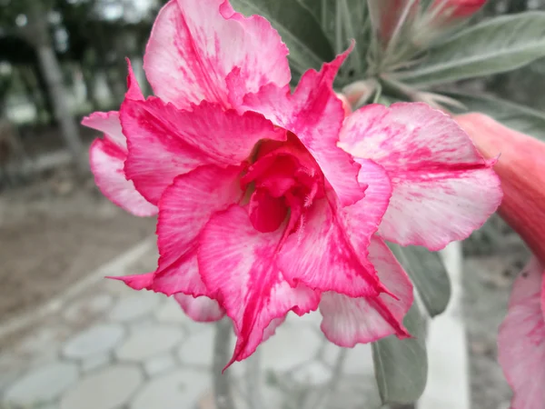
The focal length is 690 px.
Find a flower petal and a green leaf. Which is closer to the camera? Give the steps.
Flower petal: at (186, 140), depth: about 12.2 cm
Green leaf: at (402, 363), depth: about 16.8 cm
Depths: 12.2 < 16.8
Closer to the camera: flower petal
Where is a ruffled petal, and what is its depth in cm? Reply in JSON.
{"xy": [249, 278], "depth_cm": 12.3}
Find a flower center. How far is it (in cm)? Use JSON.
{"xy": [282, 184], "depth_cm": 12.5}
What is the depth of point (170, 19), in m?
0.13
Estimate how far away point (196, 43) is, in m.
0.13
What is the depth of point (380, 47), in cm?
17.2
